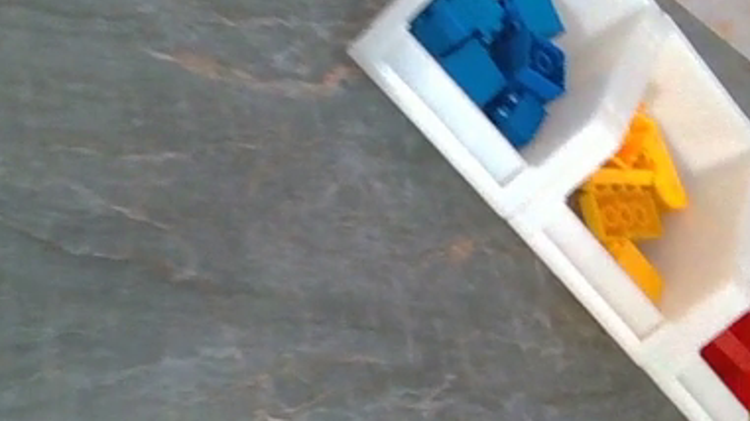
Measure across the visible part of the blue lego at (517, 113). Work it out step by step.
Physical size ≈ 3.0 cm
Endpoints: (499, 95), (536, 132)
Size in the image = √((536 - 499)² + (132 - 95)²) = 52 px
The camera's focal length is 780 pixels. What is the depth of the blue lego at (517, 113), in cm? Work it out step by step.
Depth = focal length · physical size / size in the image = 780 · 3.0 / 52 = 45.0 cm
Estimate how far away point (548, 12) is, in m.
0.49
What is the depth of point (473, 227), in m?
0.43
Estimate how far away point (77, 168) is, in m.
0.31
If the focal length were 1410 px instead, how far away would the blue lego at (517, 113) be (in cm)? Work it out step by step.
Depth = focal length · physical size / size in the image = 1410 · 3.0 / 52 = 81.3 cm
